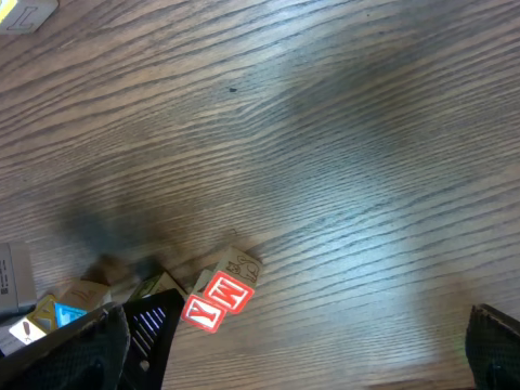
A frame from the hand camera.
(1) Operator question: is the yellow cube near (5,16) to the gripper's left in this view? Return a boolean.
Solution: True
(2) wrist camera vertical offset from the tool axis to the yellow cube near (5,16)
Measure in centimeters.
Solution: Up by 8.0 centimeters.
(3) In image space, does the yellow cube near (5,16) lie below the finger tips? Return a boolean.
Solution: False.
